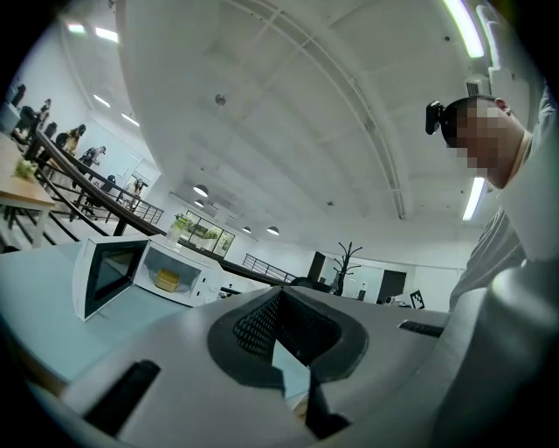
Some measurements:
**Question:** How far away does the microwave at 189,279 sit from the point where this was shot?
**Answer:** 0.66 meters.

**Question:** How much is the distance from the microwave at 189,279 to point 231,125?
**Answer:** 3.61 meters.

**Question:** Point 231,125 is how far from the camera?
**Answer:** 2.82 meters.

